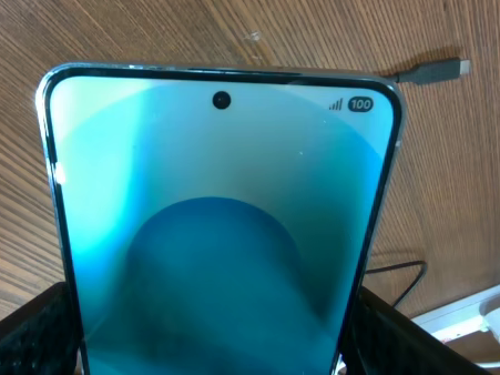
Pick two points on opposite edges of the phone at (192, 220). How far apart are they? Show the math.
Physical span ~ 6.9 cm
Edges: (56, 217), (374, 224)
Span in pixels = sqrt((374 - 56)**2 + (224 - 217)**2) = 318 px
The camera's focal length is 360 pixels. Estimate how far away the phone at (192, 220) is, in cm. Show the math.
Distance from the camera = focal length * physical span / span in pixels = 360 * 6.9 / 318 = 7.8 cm
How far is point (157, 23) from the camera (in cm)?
16.8
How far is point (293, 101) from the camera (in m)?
0.07
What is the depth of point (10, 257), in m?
0.26
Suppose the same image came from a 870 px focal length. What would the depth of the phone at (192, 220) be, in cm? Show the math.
Distance from the camera = focal length * physical span / span in pixels = 870 * 6.9 / 318 = 18.9 cm
